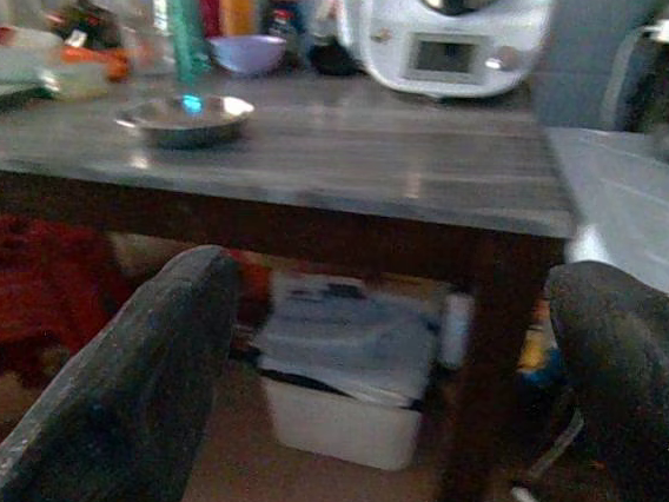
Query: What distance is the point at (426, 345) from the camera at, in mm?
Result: Approx. 942mm
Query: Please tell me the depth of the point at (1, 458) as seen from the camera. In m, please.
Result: Approx. 0.053m
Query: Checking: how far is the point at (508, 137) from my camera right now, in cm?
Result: Approx. 57.4cm
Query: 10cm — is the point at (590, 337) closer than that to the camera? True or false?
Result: True
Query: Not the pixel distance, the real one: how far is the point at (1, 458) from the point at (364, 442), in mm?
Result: Approx. 954mm
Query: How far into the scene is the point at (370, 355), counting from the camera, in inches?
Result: Approx. 36.0in
